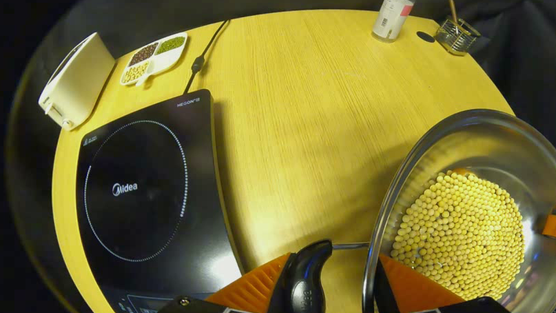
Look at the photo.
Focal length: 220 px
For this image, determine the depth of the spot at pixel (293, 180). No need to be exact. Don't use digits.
twenty-seven centimetres

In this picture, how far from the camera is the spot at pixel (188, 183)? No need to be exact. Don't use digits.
twenty-three centimetres

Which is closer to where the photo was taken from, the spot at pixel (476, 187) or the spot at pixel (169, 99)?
the spot at pixel (476, 187)

